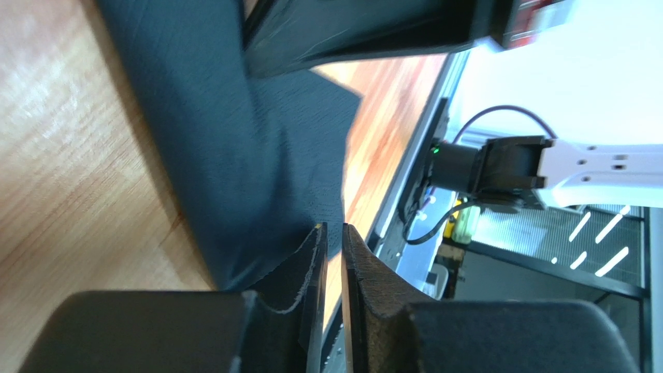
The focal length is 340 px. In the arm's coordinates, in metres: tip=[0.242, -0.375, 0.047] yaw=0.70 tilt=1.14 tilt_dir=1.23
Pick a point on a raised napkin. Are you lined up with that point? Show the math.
Raised napkin: pixel (233, 116)
Going straight down, the gripper lands at: (289, 219)
Offset right in the picture ≈ -0.028 m
Offset up in the picture ≈ 0.052 m
Picture right, in the arm's axes = (cos(yaw), sin(yaw)) = (cos(0.70), sin(0.70)) = (0.765, 0.644)
Picture up, in the arm's axes = (-sin(yaw), cos(yaw)) = (-0.644, 0.765)
Move = offset right × picture right + offset up × picture up = -0.028 × (0.765, 0.644) + 0.052 × (-0.644, 0.765) = (-0.055, 0.022) m
New position = tip + move = (0.242, -0.375) + (-0.055, 0.022) = (0.187, -0.353) m
Length of the move = √((-0.055)² + 0.022²) = 0.059 m
Lined up (within 0.02 m)? 0.059 ≥ 0.02, so no
